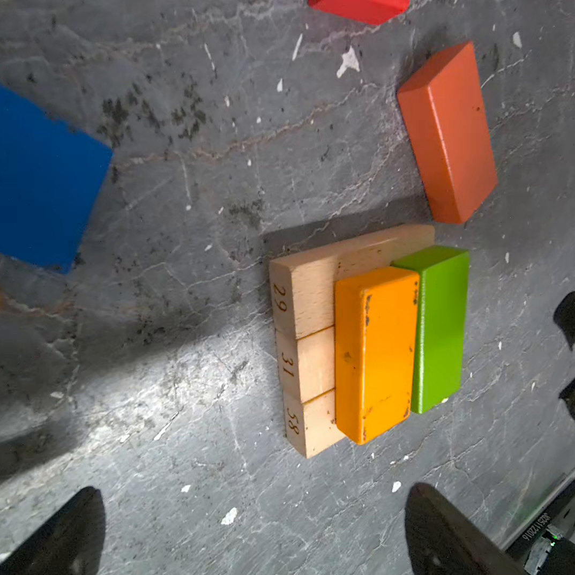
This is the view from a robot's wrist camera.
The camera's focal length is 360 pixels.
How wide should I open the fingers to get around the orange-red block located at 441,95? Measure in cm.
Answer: 3.4 cm
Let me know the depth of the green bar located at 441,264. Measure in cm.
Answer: 13.3 cm
